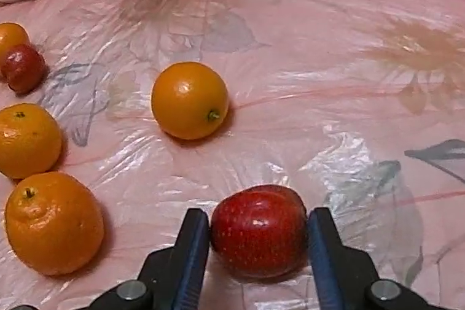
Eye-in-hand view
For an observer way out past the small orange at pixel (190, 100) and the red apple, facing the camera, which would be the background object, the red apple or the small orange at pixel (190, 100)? The red apple
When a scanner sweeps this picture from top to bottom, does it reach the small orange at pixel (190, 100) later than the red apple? No
